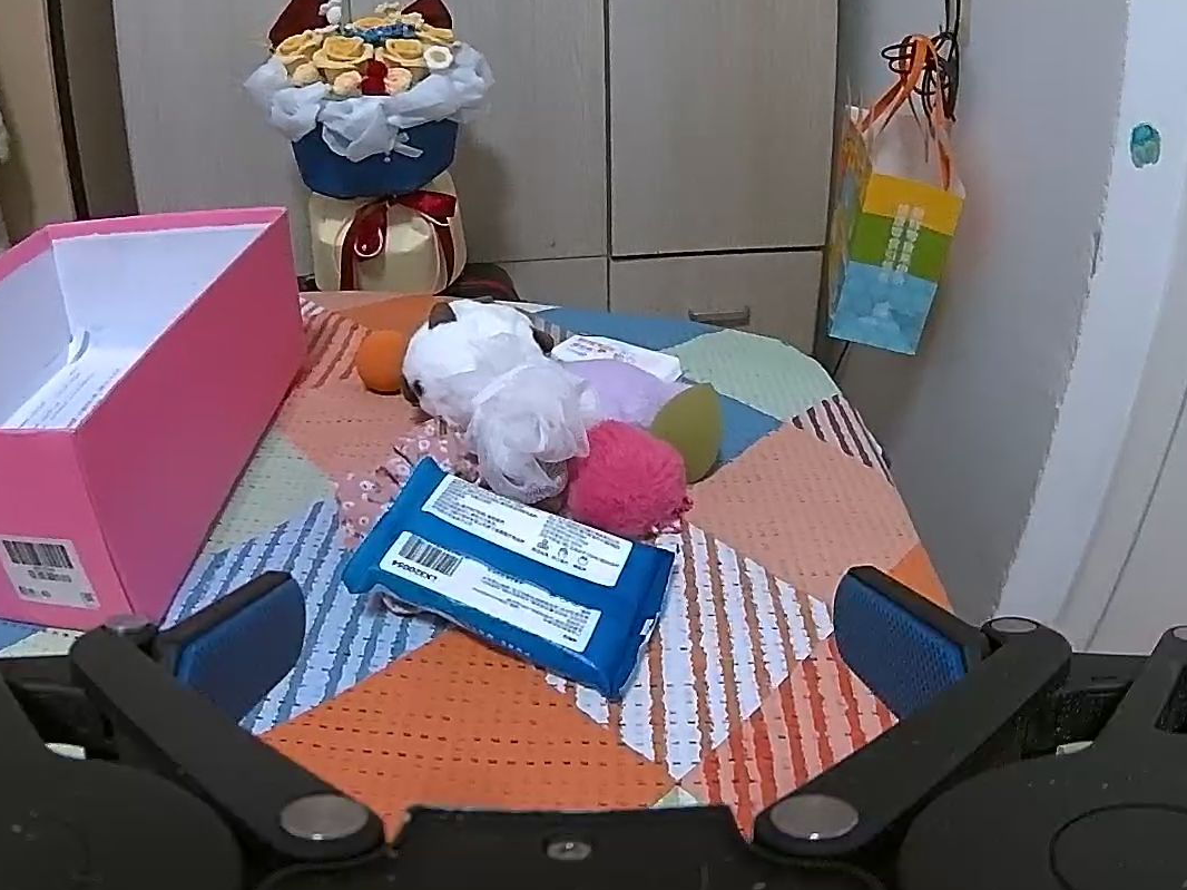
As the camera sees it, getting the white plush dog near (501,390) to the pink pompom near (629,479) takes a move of 5.9 cm right, 4.1 cm down and 0.7 cm back.
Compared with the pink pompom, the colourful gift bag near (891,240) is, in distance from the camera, farther.
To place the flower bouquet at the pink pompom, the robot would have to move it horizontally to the right in the image.
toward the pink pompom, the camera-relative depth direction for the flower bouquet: closer
